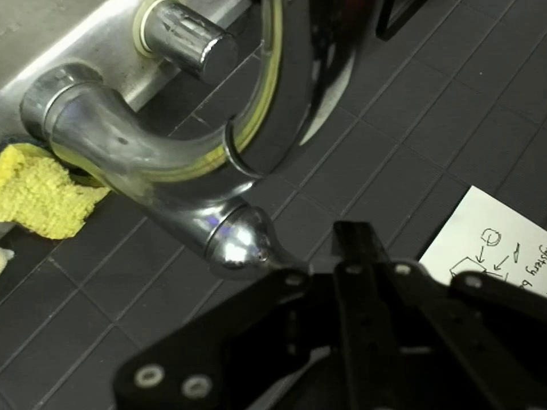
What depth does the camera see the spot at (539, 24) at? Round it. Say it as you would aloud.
Forty-four centimetres.

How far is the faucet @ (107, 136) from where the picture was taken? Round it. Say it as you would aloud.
Twenty-five centimetres.

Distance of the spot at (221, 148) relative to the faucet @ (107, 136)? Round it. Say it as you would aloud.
Ten centimetres.

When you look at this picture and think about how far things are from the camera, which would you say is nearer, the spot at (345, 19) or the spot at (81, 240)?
The spot at (345, 19).

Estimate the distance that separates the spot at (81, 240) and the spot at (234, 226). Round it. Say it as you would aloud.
Twenty-two centimetres.

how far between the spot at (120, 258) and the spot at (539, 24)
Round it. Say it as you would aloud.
Forty-nine centimetres.

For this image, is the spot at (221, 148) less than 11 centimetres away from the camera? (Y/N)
N.

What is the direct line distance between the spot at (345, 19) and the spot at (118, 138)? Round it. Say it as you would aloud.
Eighteen centimetres.

